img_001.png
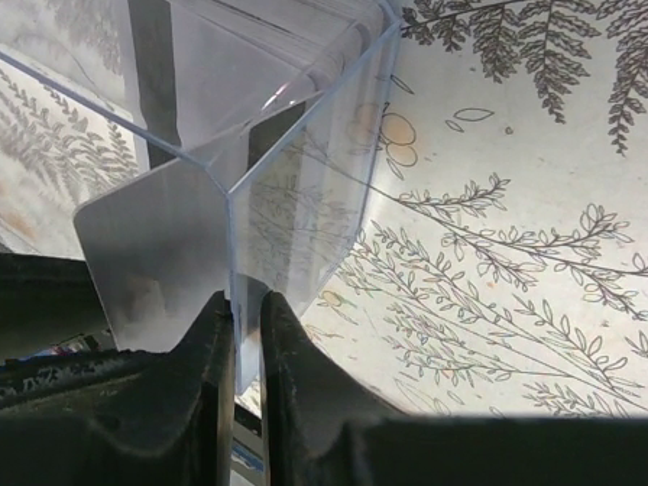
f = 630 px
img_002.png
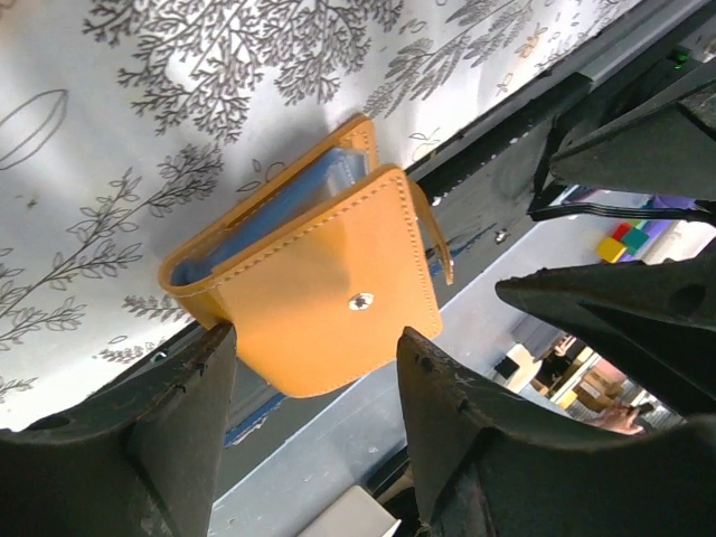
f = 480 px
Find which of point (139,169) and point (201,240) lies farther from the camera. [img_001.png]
The more distant is point (139,169).

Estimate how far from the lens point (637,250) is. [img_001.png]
I'd estimate 146 mm.

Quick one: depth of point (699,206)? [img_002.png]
295 mm or so.

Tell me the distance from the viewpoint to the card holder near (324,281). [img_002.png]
Its depth is about 150 mm.

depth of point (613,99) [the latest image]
Maybe 290 mm.

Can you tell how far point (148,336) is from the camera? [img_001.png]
Around 140 mm.

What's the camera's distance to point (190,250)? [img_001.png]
Its depth is about 134 mm.

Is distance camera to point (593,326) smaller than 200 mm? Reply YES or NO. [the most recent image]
YES.

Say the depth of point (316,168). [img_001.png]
Point (316,168) sits about 145 mm away.

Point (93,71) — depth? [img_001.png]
Maybe 220 mm.

